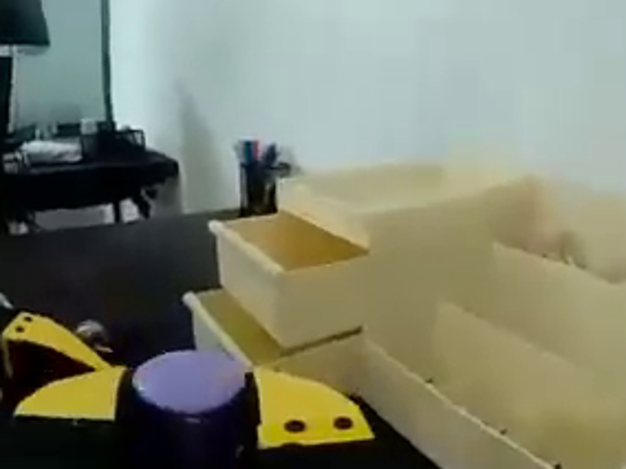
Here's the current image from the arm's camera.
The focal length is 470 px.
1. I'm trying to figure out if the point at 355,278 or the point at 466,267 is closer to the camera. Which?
point at 355,278
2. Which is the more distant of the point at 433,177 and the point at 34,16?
point at 34,16
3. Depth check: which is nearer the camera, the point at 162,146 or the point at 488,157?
point at 488,157
